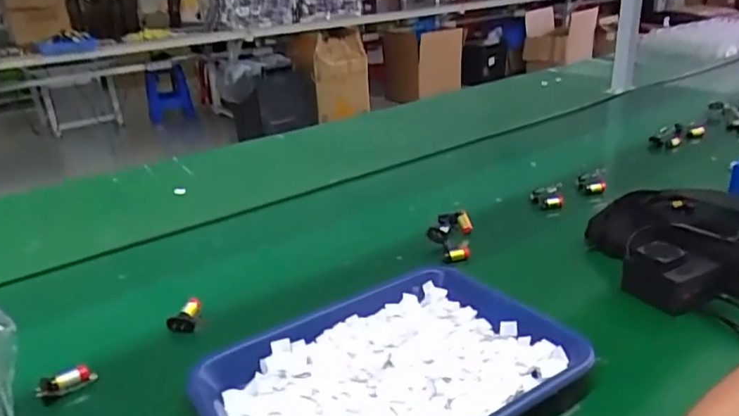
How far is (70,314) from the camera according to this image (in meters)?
0.815

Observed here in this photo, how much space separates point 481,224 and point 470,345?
32.8cm

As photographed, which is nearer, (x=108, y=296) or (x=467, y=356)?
(x=467, y=356)

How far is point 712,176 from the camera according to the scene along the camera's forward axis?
115.4 cm

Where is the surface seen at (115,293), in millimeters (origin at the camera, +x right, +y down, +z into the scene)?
(-365, 123, 802)

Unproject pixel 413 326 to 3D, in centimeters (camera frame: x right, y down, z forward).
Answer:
(4.9, 13.1, 60.3)

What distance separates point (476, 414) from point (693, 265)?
33.0 centimetres

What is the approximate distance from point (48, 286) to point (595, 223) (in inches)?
31.44

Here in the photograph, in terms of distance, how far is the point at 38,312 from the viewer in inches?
32.23

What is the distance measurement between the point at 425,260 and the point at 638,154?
1.933 ft

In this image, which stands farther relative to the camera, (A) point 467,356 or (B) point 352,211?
(B) point 352,211

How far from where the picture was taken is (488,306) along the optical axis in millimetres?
609

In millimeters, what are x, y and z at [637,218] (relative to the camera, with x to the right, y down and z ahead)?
(393, 16, 799)

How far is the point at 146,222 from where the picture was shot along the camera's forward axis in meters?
1.205

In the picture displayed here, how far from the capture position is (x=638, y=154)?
1.116m

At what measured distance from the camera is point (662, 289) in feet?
2.035

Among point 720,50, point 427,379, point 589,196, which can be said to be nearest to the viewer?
point 427,379

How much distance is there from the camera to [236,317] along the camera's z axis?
2.459 ft

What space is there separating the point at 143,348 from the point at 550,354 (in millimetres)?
445

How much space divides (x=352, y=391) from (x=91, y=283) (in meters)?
0.486

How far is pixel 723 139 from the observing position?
1.275 m

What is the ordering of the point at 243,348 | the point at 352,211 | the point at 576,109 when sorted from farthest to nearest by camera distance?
the point at 576,109, the point at 352,211, the point at 243,348

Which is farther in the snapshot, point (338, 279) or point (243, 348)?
point (338, 279)
